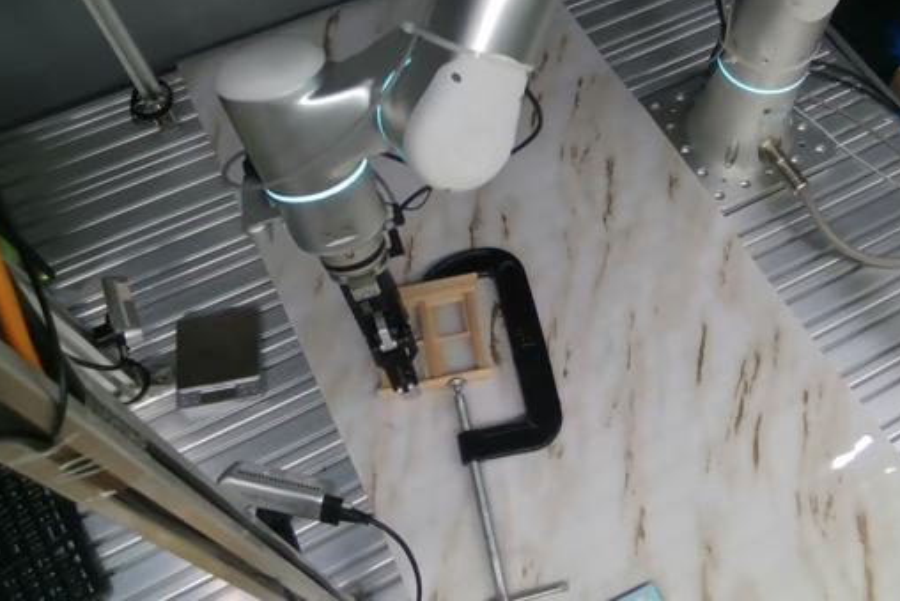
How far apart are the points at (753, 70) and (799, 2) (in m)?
0.12
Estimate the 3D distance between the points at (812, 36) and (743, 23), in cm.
8.5
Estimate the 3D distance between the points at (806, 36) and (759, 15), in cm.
6.6
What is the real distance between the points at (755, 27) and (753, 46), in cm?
2.9
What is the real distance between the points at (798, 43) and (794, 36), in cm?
1.6
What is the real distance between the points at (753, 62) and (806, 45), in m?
0.07
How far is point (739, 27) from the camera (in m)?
1.02
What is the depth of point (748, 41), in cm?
101.8
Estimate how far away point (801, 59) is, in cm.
103.2
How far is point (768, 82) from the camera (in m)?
1.06
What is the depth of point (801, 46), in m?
1.01
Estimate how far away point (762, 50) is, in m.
1.02
